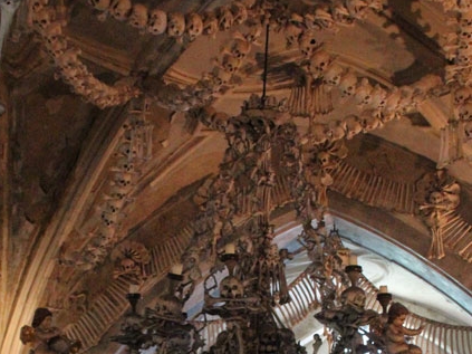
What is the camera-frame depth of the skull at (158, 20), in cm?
509.8
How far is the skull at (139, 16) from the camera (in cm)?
507.8
